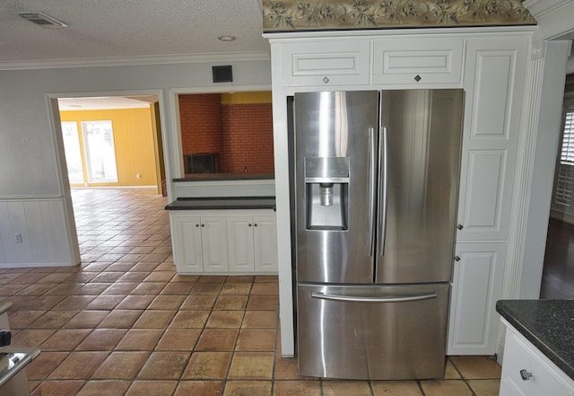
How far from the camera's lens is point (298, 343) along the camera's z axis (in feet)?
6.87

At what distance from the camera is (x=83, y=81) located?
370cm

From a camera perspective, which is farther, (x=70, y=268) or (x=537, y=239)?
(x=70, y=268)

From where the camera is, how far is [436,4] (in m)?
1.84

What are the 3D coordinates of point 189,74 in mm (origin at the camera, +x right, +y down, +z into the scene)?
(-1059, -1347, 3609)

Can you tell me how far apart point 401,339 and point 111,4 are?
280 centimetres

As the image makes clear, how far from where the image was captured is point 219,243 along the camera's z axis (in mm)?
3658

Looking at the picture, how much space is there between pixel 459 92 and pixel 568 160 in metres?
4.98

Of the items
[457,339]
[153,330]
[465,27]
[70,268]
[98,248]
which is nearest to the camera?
[465,27]

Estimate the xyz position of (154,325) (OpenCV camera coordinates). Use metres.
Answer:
(-1.11, 1.06, 2.77)

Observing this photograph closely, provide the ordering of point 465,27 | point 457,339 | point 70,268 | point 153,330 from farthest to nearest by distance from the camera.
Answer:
1. point 70,268
2. point 153,330
3. point 457,339
4. point 465,27

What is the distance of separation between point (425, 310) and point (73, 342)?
2.58 metres

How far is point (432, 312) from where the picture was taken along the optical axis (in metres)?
1.99

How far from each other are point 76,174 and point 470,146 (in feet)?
37.3

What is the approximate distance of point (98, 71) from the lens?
367 centimetres

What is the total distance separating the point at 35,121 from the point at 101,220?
306 cm

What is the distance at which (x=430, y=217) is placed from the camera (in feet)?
6.28

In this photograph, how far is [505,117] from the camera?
195 cm

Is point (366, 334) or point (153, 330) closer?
point (366, 334)

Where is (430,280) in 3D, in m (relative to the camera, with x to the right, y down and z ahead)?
(0.85, 0.49, 1.98)

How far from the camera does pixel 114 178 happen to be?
10.2 meters

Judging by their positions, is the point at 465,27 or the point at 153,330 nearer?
the point at 465,27

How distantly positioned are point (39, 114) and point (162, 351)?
3126 mm
